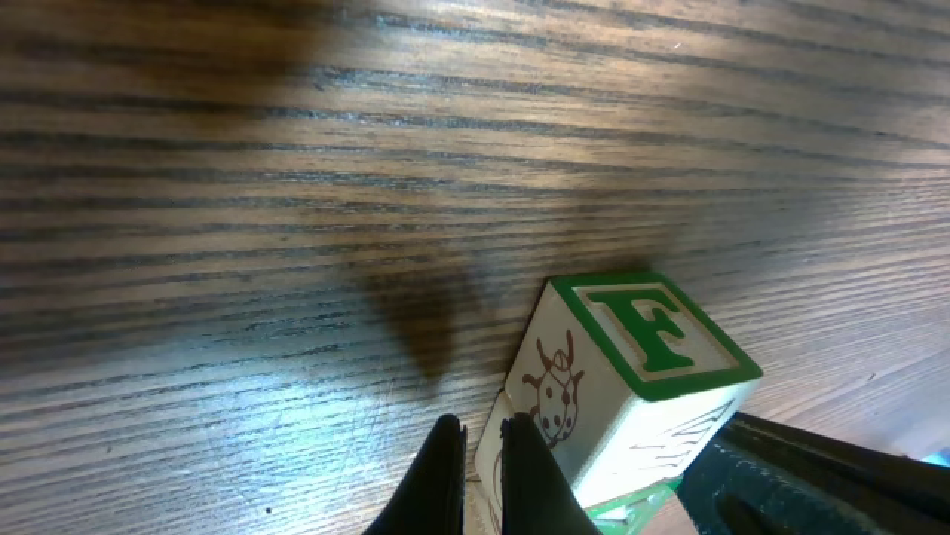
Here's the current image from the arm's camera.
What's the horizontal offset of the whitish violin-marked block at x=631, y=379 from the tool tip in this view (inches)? 1.0 in to the right
